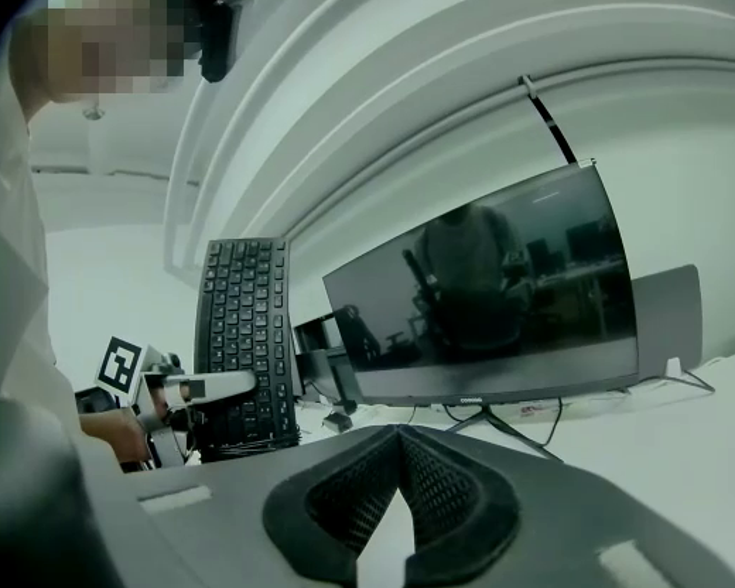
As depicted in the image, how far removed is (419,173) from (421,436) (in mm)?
709

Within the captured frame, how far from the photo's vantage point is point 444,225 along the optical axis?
329mm

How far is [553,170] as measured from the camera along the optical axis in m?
0.210

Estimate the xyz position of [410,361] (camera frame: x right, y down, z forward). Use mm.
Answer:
(85, 135, 409)

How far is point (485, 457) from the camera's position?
5.6 cm

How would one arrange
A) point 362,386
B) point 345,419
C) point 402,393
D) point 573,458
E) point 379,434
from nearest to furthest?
1. point 379,434
2. point 573,458
3. point 402,393
4. point 362,386
5. point 345,419

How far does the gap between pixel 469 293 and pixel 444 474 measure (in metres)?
0.298

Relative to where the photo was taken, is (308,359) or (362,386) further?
(308,359)

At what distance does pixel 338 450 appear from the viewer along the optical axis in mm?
70

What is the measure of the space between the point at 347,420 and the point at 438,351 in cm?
40.8

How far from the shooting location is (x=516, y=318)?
0.272m

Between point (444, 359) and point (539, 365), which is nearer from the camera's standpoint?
point (539, 365)

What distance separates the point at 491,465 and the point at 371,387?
48.1cm

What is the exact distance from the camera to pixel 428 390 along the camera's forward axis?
39.0 centimetres

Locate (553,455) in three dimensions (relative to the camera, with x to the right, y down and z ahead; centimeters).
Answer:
(28.1, 24.9, 20.0)

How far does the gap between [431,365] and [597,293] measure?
0.300m

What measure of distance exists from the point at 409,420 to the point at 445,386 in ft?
0.716

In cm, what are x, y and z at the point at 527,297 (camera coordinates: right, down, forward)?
(23.0, 0.1, 25.8)

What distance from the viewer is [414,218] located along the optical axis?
647 mm

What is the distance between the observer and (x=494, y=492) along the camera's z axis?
0.039 m

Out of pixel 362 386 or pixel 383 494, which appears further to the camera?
pixel 362 386

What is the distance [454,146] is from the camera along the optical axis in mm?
530

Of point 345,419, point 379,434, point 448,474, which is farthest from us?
point 345,419
